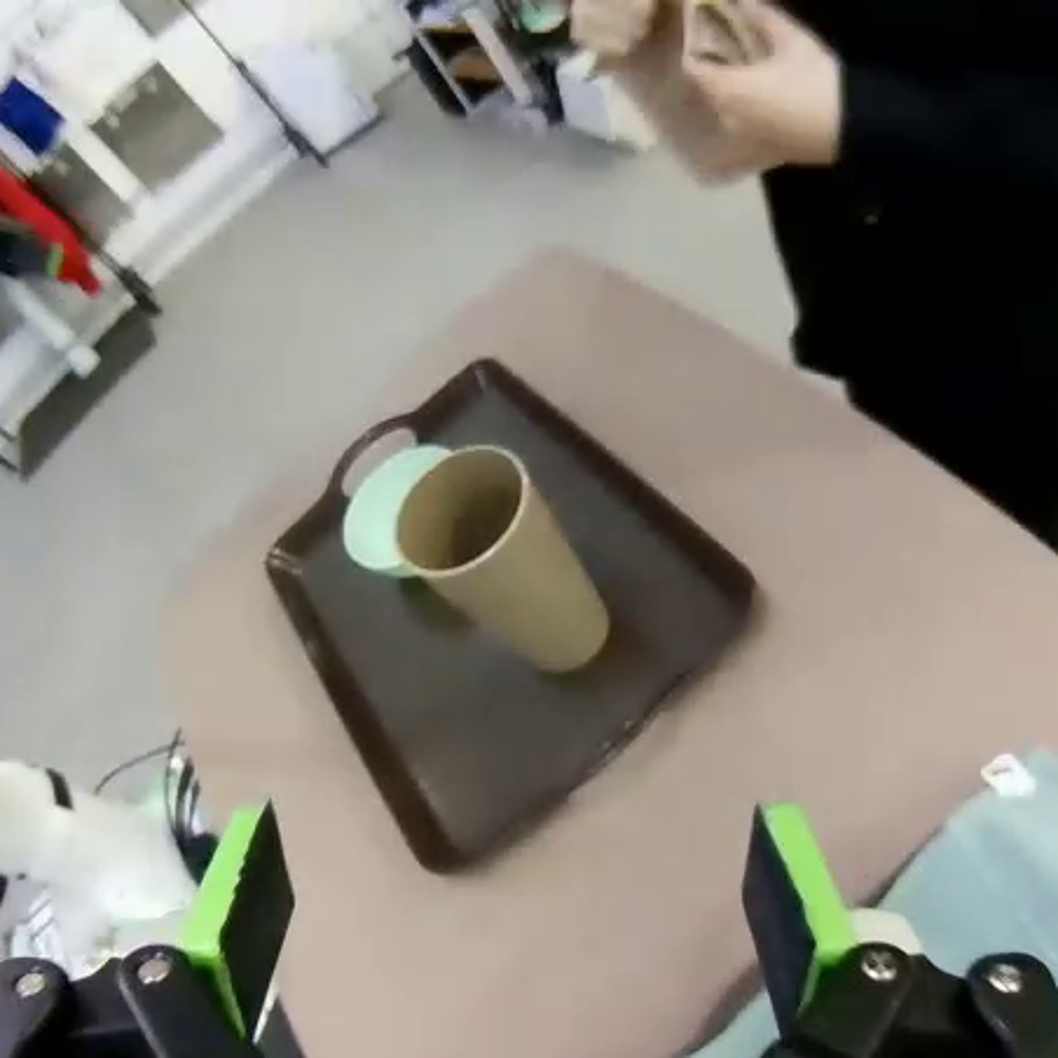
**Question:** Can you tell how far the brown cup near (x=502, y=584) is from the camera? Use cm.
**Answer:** 46.9 cm.

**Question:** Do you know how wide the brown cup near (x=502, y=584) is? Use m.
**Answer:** Probably around 0.075 m.

